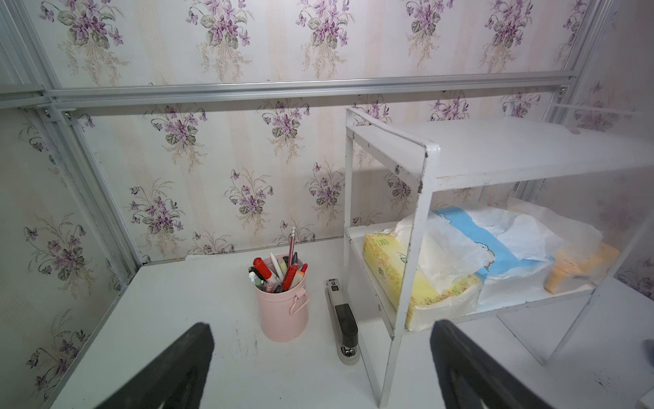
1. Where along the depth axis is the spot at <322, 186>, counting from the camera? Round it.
64 cm
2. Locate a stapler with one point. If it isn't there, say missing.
<345, 322>
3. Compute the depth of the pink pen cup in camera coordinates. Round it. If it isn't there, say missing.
38 cm
